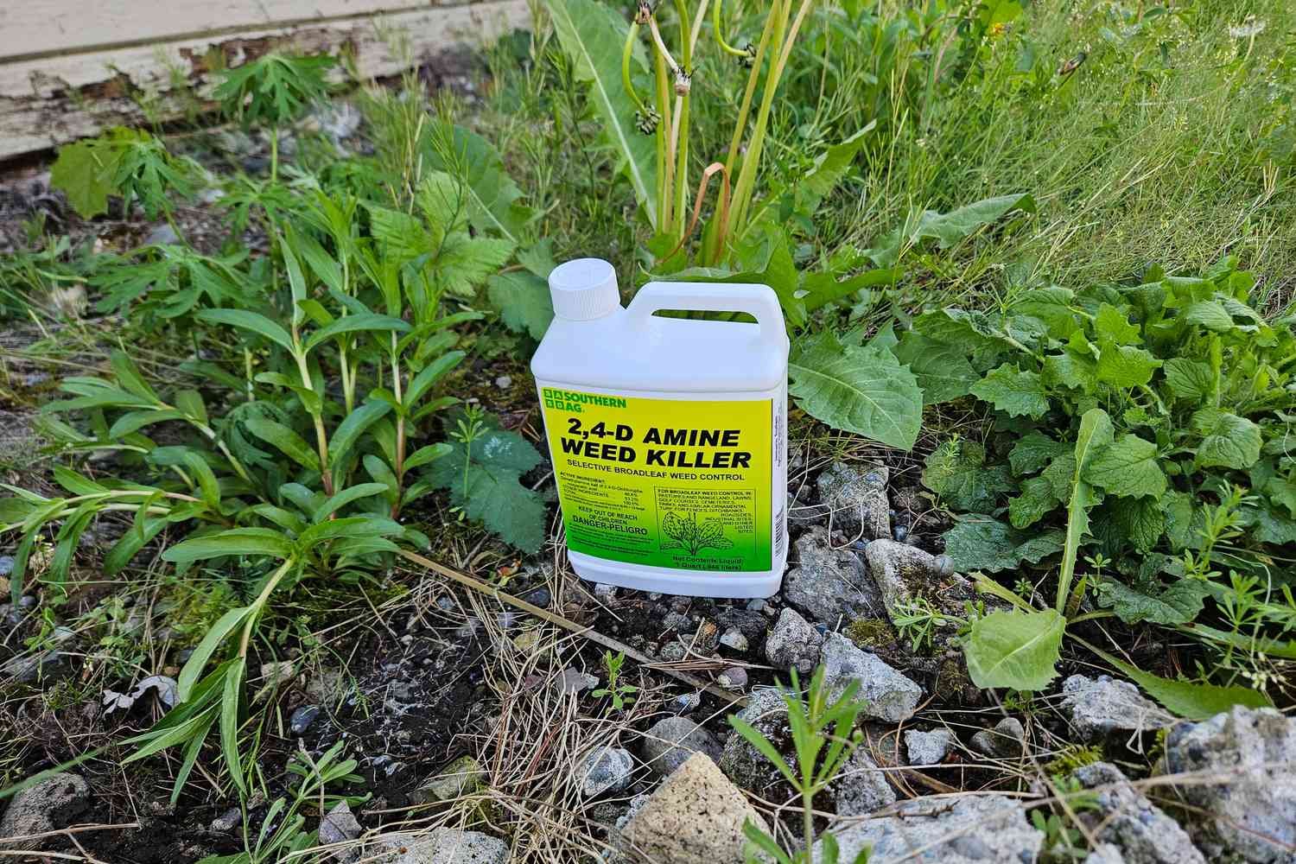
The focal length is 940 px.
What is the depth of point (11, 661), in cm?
52.1
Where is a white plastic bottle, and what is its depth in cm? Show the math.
Location: (666, 434)
Opposite edges: (604, 261), (710, 594)
Size in pixels = sqrt((710 - 604)^2 + (594 - 261)^2) = 349 px
True size: about 17.8 cm
Distance from the camera = focal length * true size / size in pixels = 940 * 17.8 / 349 = 47.9 cm
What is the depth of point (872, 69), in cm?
71.5
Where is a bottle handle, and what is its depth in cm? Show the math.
Location: (715, 303)
Opposite edges: (637, 293), (782, 314)
Size in pixels = sqrt((782 - 637)^2 + (314 - 293)^2) = 147 px
True size: about 7.1 cm
Distance from the camera = focal length * true size / size in pixels = 940 * 7.1 / 147 = 45.4 cm
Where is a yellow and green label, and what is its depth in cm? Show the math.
Location: (663, 478)
Opposite edges: (551, 444), (769, 509)
Size in pixels = sqrt((769 - 551)^2 + (509 - 444)^2) = 227 px
True size: about 11.9 cm
Distance from the camera = focal length * true size / size in pixels = 940 * 11.9 / 227 = 49.3 cm
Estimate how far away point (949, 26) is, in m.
0.69
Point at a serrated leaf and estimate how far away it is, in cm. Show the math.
Location: (857, 390)
Opposite edges: (793, 357), (920, 422)
Size in pixels = sqrt((920 - 793)^2 + (422 - 357)^2) = 143 px
True size: about 8.0 cm
Distance from the camera = focal length * true size / size in pixels = 940 * 8.0 / 143 = 52.6 cm
